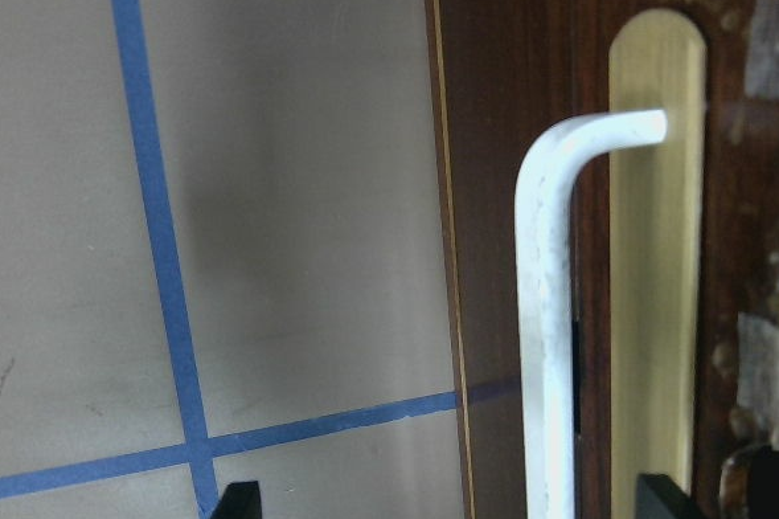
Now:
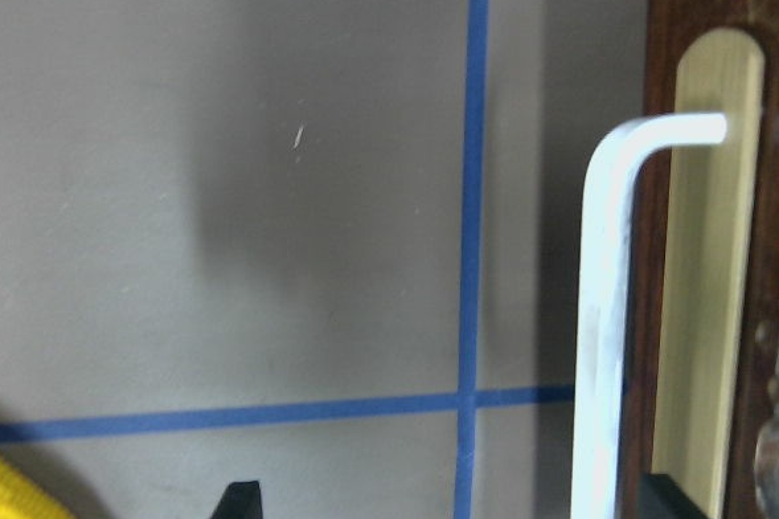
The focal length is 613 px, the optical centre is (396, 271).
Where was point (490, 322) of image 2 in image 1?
[213, 361]
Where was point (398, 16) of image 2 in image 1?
[17, 19]
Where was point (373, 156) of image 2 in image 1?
[20, 190]
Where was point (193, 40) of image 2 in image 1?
out of view
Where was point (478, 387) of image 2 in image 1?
[212, 433]
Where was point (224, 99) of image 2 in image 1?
out of view
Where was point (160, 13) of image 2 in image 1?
out of view
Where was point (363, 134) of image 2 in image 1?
[0, 165]
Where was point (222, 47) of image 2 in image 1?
out of view
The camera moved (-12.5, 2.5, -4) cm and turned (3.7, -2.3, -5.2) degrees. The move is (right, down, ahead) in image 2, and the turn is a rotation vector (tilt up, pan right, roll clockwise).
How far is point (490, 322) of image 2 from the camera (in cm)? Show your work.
Same point in image 1: (213, 361)
Lens distortion: small
With the camera's turn undone = (213, 361) rotated by (-3.7, 2.3, 5.2) degrees = (229, 385)
Disparity in x = 229 - 490 = -261 px
Pixels from centre = 229 - 396 = -167 px
Depth = (focal length × move right - pixels from centre × move ahead) / disparity = (613 × (-12.5) - (-167) × (-4)) / (-261) = (-7662.5 - 668) / (-261) = -8330.5 / (-261) = 31.9 cm
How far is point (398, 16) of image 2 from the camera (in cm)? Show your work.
Same point in image 1: (17, 19)
Lens distortion: small
With the camera's turn undone = (17, 19) rotated by (-3.7, 2.3, 5.2) degrees = (80, 39)
Disparity in x = 80 - 398 = -318 px
Pixels from centre = 80 - 396 = -316 px
Depth = (focal length × move right - pixels from centre × move ahead) / disparity = (613 × (-12.5) - (-316) × (-4)) / (-318) = (-7662.5 - 1264) / (-318) = -8926.5 / (-318) = 28.1 cm
